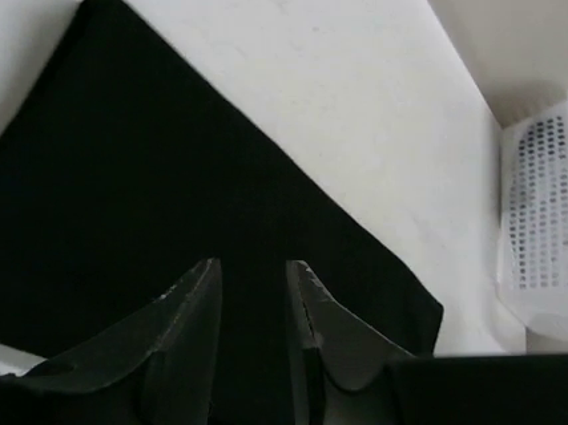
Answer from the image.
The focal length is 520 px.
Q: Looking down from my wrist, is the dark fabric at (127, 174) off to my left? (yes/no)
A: Yes.
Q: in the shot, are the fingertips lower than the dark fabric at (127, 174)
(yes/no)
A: Yes.
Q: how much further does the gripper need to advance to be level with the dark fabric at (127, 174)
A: 8.7 cm.
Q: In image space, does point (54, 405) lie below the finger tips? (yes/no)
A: Yes.
